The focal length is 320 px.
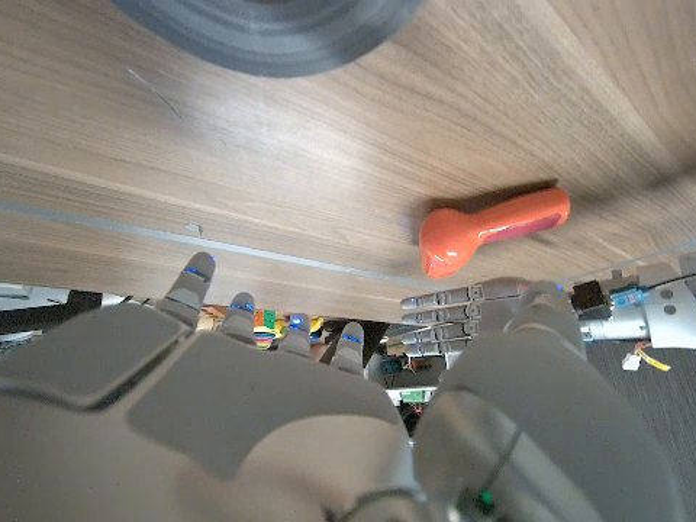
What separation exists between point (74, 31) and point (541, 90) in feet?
0.875

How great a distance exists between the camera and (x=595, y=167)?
309mm

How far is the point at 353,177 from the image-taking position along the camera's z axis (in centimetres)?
28.1

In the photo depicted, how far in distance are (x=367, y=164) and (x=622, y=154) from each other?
250 mm

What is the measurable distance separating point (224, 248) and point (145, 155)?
0.472ft

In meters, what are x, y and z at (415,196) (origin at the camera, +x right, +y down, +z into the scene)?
(0.068, -0.059, 0.317)

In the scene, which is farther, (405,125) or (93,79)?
(405,125)

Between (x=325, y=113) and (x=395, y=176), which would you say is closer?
(x=325, y=113)

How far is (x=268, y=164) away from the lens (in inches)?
10.04

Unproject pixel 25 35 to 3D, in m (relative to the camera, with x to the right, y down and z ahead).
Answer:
(-0.147, -0.095, 0.163)

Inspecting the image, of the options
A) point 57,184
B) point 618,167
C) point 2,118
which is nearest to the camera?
point 2,118

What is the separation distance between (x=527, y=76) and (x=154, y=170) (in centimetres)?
26.6

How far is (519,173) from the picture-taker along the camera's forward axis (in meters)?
0.304

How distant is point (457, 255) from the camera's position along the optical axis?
1.079 ft

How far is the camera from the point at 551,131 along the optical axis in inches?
10.03

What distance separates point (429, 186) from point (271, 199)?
5.76 inches

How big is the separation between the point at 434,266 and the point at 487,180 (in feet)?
0.314

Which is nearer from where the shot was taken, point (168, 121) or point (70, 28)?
point (70, 28)

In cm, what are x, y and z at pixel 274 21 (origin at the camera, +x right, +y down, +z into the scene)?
(-2.5, -7.8, 11.8)

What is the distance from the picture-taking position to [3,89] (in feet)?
0.607

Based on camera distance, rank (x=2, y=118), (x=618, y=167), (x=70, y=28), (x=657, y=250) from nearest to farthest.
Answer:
(x=70, y=28) < (x=2, y=118) < (x=618, y=167) < (x=657, y=250)

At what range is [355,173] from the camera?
0.276 meters

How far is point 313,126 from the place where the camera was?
0.743ft
